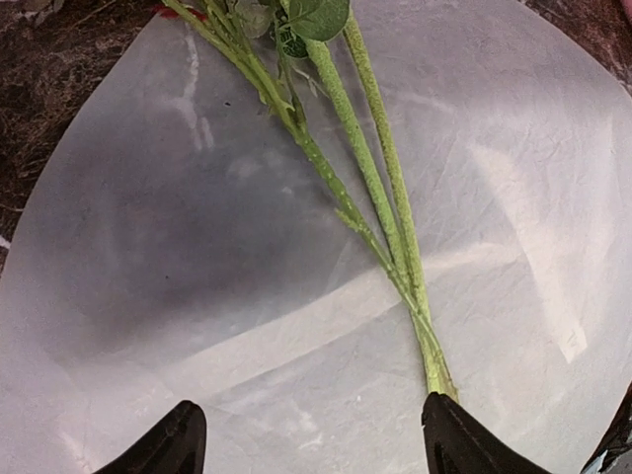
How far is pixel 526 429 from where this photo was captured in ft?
0.668

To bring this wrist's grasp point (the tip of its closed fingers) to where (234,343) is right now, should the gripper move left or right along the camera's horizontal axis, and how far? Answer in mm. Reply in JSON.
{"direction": "left", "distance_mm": 37}

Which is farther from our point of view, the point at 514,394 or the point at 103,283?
the point at 514,394

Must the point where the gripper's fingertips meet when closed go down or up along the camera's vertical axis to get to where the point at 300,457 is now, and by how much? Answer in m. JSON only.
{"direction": "down", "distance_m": 0.070}

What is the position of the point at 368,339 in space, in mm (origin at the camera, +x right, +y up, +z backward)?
(31, -51, -166)

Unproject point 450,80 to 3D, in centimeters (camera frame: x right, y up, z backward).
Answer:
(8.1, 8.9, -16.6)

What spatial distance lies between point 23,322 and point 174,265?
0.094 meters

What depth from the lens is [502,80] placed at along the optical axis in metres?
0.173

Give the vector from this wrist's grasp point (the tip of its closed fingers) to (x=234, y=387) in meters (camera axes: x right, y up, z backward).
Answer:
(-0.038, -0.019, -0.061)

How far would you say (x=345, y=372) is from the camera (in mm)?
165

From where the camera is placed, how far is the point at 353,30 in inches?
5.47

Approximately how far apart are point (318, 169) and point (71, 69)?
0.136m

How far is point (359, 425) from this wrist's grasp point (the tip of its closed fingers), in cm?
9.8

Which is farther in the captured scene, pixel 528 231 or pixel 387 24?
pixel 528 231

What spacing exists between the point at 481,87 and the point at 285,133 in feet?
0.402

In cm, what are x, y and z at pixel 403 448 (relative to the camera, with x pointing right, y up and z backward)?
(6.0, -13.2, -17.9)

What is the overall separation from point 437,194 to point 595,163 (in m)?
0.159

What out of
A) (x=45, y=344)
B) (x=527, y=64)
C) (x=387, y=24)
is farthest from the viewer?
(x=527, y=64)

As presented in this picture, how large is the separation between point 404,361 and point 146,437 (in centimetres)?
14.1

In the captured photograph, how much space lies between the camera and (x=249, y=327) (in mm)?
153

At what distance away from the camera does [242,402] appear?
155 mm

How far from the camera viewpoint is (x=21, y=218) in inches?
4.97

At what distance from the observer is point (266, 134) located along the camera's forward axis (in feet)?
0.489

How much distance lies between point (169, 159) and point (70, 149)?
52mm

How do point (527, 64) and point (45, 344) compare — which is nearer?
point (45, 344)

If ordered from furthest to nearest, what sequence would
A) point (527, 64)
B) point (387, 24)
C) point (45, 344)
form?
point (527, 64)
point (387, 24)
point (45, 344)

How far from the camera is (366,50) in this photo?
15.5cm
